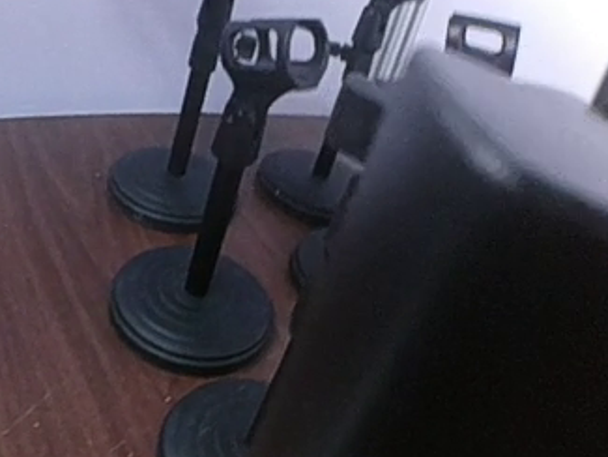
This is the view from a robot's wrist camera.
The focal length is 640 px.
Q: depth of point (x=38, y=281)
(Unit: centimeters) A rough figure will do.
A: About 40 cm.
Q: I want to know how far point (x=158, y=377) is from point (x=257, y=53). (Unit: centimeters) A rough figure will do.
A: Roughly 20 cm in a straight line.
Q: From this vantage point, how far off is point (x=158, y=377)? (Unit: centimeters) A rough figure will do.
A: It's about 37 cm away.
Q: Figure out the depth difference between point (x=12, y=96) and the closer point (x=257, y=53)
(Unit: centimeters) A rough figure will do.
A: 29 cm behind.
